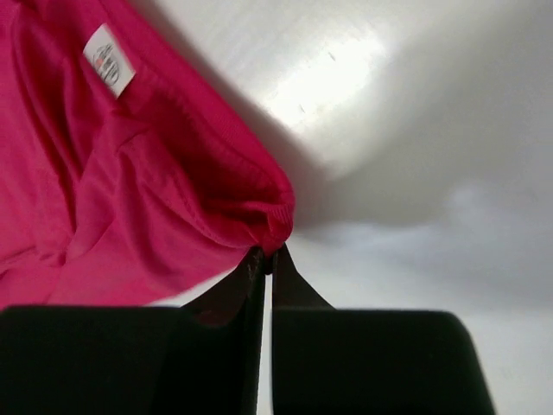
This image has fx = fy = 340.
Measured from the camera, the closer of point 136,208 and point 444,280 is point 444,280.
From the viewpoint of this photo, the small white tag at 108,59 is 151 millimeters away.
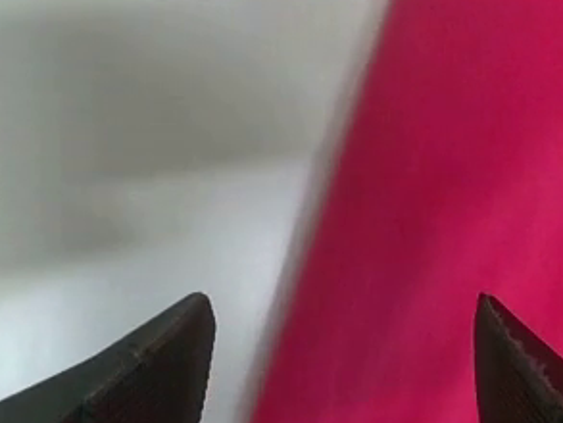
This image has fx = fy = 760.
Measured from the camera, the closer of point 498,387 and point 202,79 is point 498,387.
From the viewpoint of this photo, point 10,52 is 144 millimeters away.
